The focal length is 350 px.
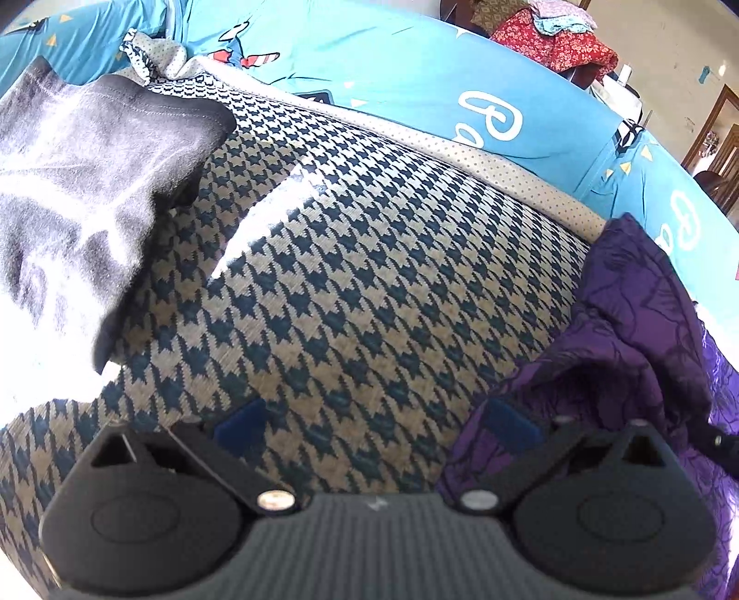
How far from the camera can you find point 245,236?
0.217 m

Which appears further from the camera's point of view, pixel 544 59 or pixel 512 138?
pixel 544 59

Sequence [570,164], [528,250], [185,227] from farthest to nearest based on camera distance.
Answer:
[570,164], [528,250], [185,227]

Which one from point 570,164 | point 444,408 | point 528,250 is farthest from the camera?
point 570,164

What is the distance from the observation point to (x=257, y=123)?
318mm

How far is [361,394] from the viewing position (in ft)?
0.572

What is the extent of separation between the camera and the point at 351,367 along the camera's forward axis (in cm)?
18.2

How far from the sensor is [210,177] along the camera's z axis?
0.806 ft

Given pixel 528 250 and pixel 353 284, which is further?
pixel 528 250

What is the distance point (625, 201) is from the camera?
0.344 m

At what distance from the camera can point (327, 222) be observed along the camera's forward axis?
9.77 inches

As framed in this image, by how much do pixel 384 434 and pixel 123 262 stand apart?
5.99 inches

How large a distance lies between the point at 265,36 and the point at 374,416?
0.519m

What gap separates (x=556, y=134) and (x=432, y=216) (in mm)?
226

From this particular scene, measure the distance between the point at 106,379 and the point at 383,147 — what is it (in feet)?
1.122

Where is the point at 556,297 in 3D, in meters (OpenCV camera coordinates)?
(0.157, -0.019, 0.274)

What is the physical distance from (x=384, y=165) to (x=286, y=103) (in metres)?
0.185

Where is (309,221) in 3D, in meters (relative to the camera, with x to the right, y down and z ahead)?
(-0.050, -0.072, 0.244)

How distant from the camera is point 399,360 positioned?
19.4 centimetres

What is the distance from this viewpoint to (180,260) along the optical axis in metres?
0.189

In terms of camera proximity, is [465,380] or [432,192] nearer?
[465,380]

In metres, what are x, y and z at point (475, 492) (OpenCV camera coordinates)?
(0.020, 0.035, 0.062)

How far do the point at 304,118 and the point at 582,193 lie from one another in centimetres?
35.7
